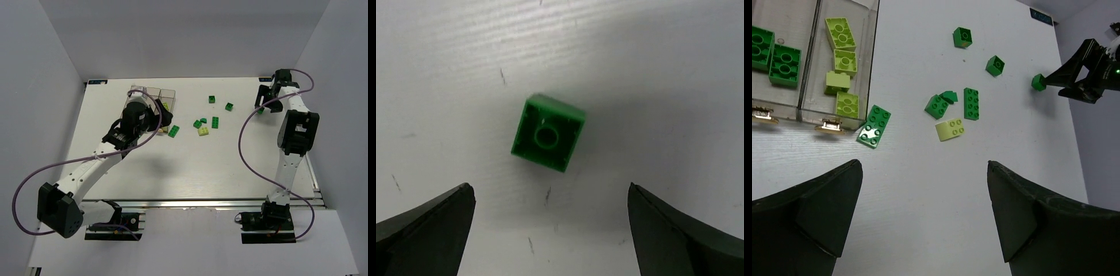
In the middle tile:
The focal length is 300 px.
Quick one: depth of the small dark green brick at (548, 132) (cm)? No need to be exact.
about 16 centimetres
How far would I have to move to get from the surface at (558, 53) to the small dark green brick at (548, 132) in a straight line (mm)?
about 44 millimetres
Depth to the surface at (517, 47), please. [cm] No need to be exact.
about 17 centimetres
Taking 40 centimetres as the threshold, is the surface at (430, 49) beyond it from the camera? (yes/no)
no
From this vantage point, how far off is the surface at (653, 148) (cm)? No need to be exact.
about 18 centimetres
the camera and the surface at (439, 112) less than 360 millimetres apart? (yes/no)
yes
